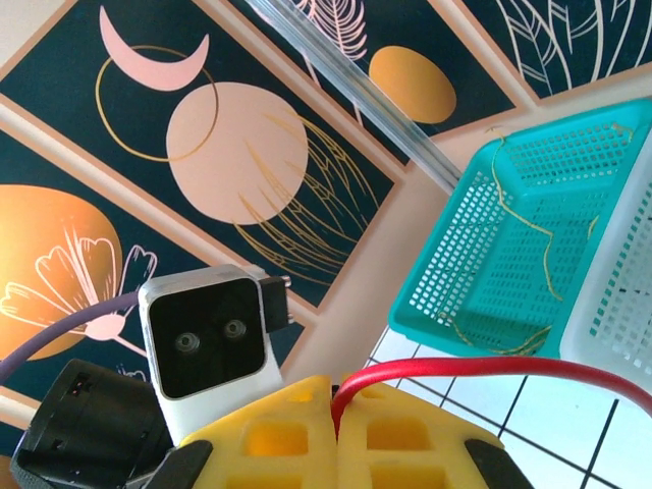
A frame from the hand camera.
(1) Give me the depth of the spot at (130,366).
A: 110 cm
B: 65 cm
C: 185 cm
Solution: B
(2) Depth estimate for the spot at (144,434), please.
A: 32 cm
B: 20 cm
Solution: B
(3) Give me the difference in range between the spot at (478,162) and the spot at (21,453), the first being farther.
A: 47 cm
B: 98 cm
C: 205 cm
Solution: A
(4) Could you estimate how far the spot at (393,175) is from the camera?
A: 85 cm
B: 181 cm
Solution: A
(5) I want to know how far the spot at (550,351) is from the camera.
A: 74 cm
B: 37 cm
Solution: B
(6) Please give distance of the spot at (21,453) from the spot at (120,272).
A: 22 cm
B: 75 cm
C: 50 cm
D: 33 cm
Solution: C
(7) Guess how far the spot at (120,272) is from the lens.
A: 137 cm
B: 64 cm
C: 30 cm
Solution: B
